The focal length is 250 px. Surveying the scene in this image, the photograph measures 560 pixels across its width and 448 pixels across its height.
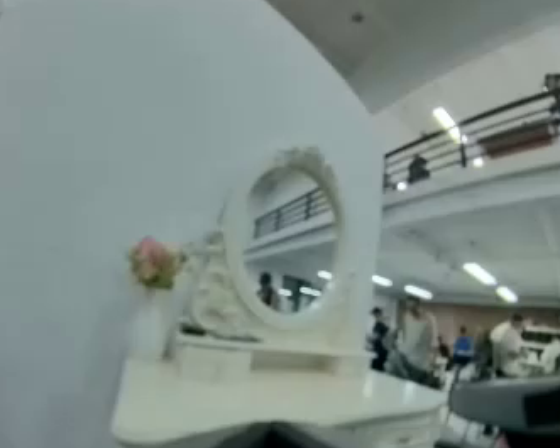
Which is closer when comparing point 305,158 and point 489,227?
point 305,158

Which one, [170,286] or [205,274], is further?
[205,274]

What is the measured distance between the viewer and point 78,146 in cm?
65.6

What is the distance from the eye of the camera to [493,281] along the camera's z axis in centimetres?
402.1

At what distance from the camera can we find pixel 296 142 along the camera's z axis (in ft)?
3.42

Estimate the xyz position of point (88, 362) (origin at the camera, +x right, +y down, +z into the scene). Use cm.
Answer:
(-53.8, 35.5, 52.7)

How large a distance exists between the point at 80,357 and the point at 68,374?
0.06 meters

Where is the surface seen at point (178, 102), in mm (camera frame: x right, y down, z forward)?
(-337, -433, 850)

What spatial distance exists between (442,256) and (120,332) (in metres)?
4.84

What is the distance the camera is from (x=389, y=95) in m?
4.98

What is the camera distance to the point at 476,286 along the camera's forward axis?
16.205ft

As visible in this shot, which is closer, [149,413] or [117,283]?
[149,413]

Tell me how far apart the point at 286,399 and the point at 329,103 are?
4.162ft

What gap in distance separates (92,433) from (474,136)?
4803 mm

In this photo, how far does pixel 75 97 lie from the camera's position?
677mm

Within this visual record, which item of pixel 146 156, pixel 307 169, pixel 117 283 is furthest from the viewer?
pixel 307 169

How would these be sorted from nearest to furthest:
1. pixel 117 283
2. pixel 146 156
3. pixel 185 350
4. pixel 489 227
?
pixel 185 350
pixel 117 283
pixel 146 156
pixel 489 227

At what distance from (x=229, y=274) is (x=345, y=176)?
2.355ft

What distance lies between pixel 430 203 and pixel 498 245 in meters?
1.63

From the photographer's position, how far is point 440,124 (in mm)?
4857

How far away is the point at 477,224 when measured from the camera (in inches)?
115.76

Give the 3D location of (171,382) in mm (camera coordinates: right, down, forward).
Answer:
(-230, 323, 434)

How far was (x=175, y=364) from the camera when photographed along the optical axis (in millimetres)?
560
